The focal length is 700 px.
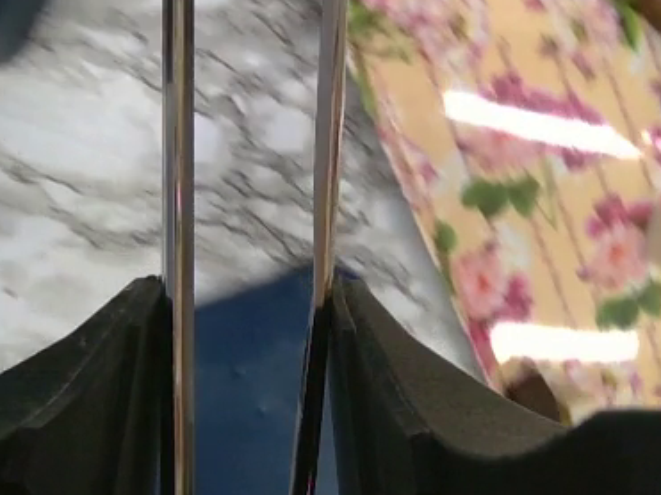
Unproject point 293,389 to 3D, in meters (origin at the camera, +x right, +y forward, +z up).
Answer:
(-0.018, 0.333, -0.066)

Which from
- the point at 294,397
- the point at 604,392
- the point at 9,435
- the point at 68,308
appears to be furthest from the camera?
the point at 604,392

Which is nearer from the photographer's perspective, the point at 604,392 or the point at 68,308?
the point at 68,308

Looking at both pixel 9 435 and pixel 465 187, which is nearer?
pixel 9 435

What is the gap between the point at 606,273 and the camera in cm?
34.4

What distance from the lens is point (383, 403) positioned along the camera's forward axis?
0.271ft

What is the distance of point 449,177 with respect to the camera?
325 mm

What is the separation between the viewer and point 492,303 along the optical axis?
33.9 centimetres

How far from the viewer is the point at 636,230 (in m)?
0.342

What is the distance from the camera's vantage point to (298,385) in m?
0.333

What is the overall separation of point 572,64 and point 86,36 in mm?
219

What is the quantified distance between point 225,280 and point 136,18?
0.123 m

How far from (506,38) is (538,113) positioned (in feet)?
0.123

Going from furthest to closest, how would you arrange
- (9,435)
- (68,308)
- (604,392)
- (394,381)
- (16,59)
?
(604,392), (68,308), (16,59), (394,381), (9,435)

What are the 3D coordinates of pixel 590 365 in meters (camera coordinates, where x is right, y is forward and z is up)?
(0.126, 0.352, -0.057)

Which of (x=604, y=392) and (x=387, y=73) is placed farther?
(x=604, y=392)

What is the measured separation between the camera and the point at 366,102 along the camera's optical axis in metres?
0.300

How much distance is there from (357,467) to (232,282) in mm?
231

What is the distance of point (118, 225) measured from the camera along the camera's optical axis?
0.308 meters

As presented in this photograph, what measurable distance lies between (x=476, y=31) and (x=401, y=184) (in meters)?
0.078

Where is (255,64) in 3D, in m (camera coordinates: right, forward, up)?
(-0.033, 0.305, 0.081)

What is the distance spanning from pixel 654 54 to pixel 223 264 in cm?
22.2

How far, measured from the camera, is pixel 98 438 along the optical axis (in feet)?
0.281
